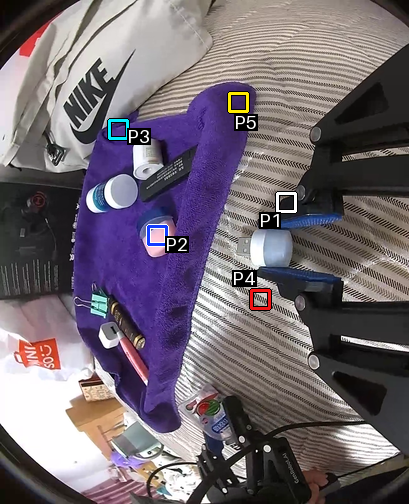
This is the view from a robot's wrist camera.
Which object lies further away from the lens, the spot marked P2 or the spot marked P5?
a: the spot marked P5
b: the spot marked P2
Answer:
b
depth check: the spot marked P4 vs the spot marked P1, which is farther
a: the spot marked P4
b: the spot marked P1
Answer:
a
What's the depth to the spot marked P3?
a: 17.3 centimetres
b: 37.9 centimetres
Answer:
a
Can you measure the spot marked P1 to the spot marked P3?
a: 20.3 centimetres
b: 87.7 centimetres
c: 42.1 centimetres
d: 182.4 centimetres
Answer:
a
